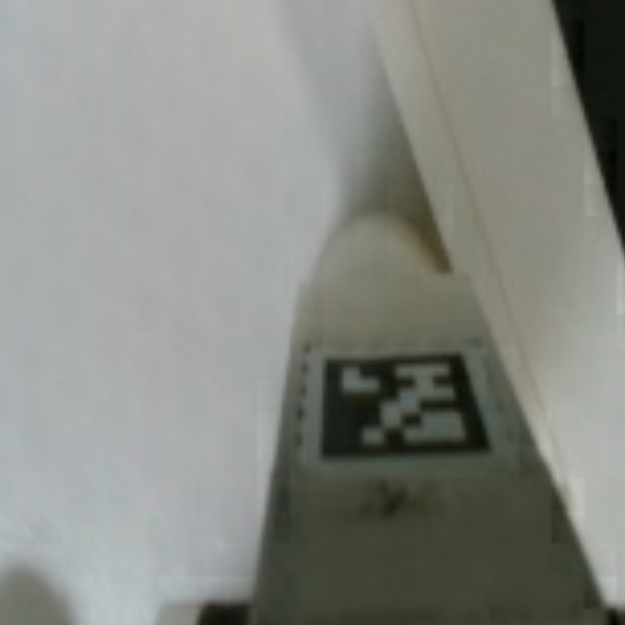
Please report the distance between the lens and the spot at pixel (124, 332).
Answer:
About 143 mm.
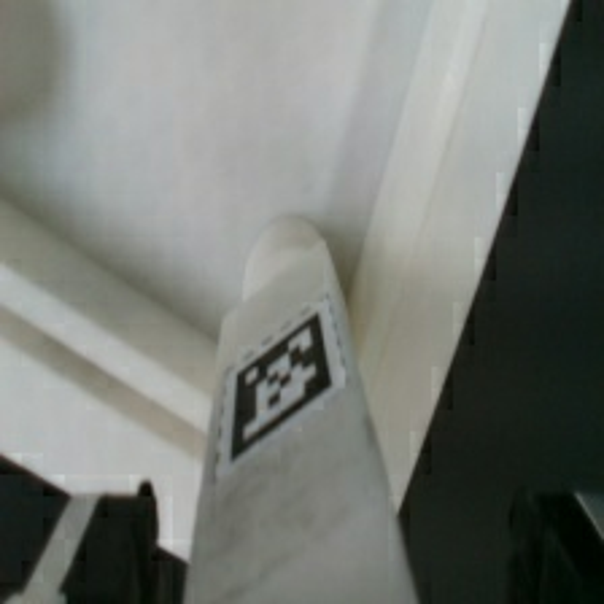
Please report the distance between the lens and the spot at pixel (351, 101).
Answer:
About 137 mm.
